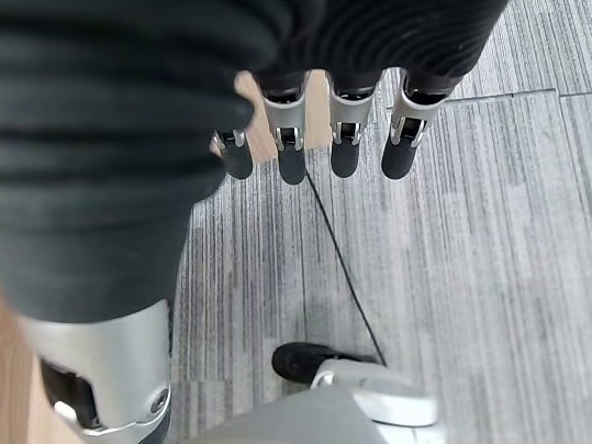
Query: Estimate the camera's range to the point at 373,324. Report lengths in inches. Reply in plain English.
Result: Roughly 20.8 inches from the viewpoint.
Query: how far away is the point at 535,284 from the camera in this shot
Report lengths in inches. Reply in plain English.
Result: 20.7 inches from the camera.
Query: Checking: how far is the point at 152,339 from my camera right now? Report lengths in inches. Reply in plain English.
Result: 2.7 inches, roughly.
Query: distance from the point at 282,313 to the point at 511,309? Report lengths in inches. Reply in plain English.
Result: Somewhere around 13.3 inches.
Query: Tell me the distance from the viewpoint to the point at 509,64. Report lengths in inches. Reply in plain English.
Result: Roughly 24.0 inches.
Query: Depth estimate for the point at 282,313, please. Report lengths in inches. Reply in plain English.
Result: Around 21.3 inches.
